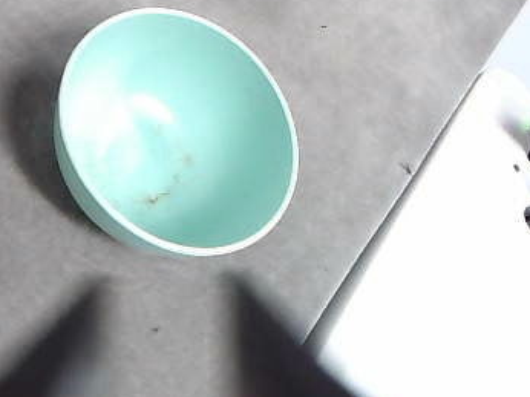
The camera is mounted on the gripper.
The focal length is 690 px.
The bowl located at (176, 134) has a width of 0.118 m.
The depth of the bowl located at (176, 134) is 0.373 m.
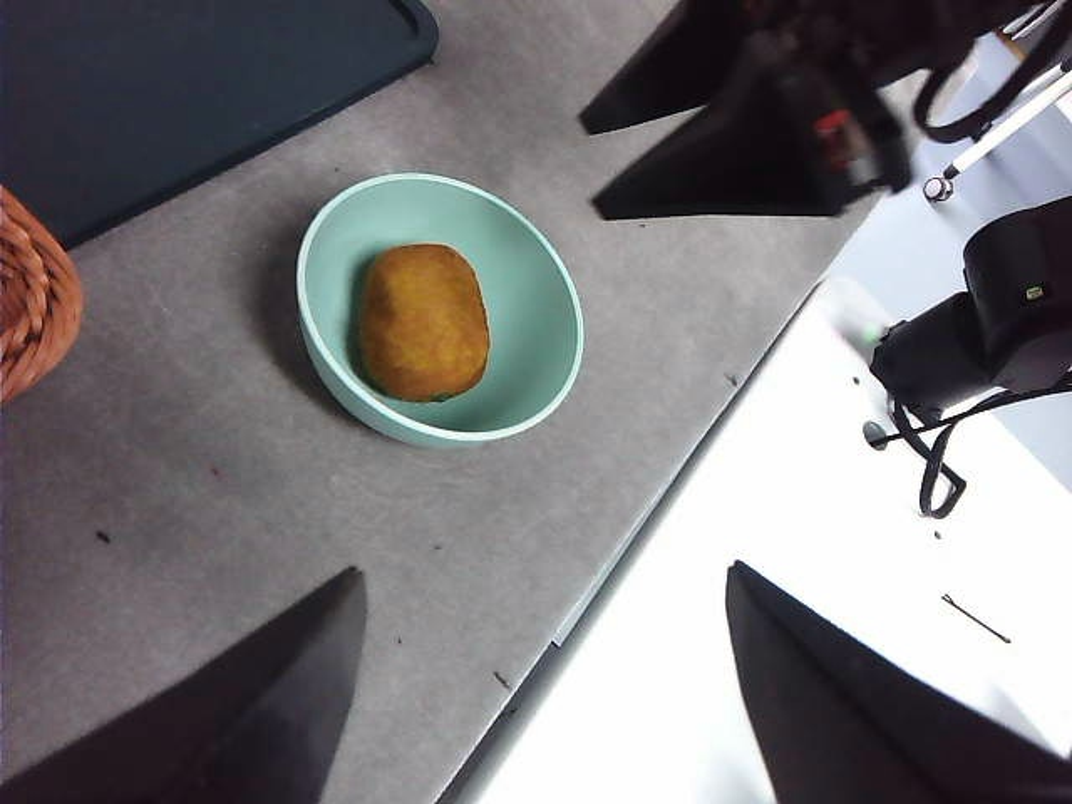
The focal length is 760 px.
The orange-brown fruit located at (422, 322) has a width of 0.054 m.
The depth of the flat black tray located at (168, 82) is 0.344 m.
